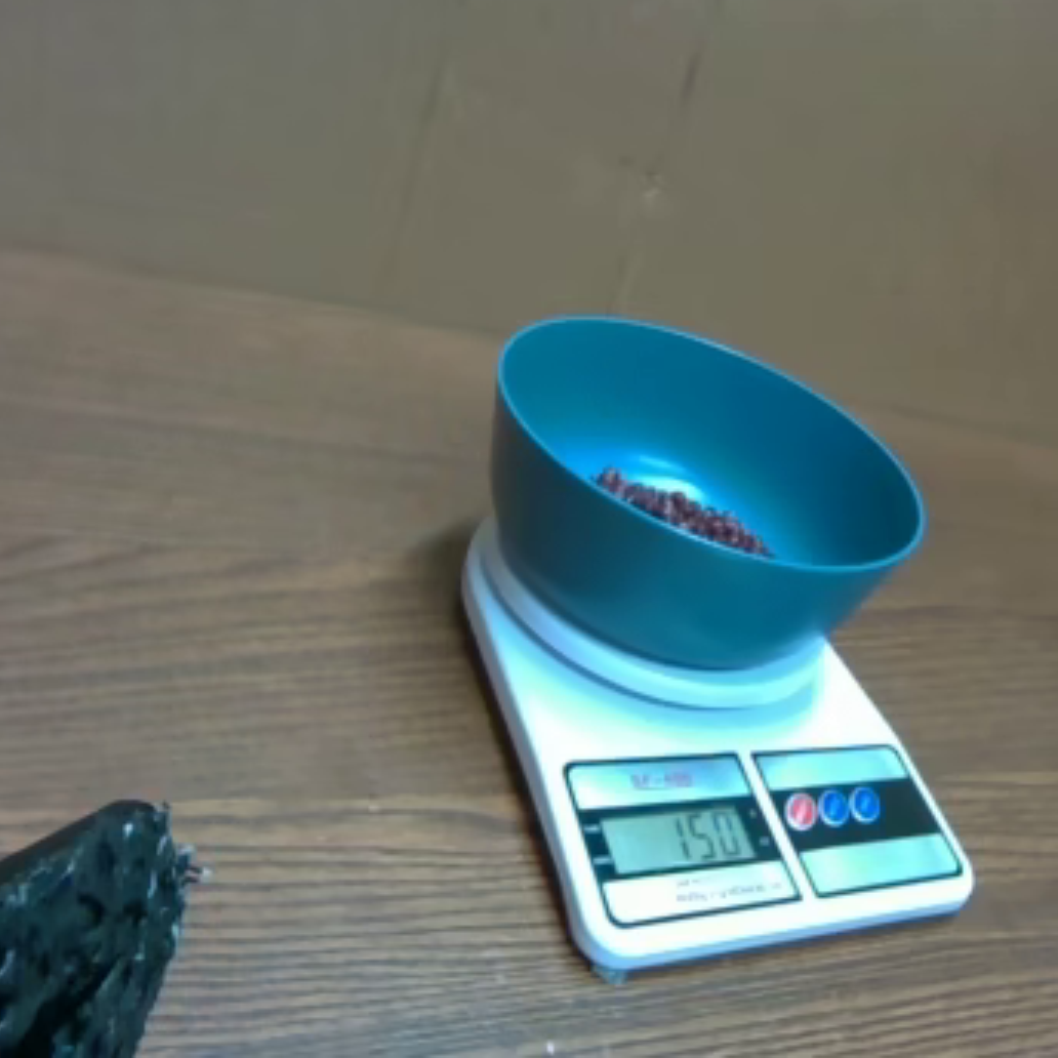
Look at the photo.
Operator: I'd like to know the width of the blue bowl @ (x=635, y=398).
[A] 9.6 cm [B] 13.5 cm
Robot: B
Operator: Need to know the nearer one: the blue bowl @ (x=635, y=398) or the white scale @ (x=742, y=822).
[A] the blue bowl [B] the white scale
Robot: B
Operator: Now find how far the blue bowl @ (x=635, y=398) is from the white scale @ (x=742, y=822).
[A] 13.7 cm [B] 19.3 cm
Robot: B
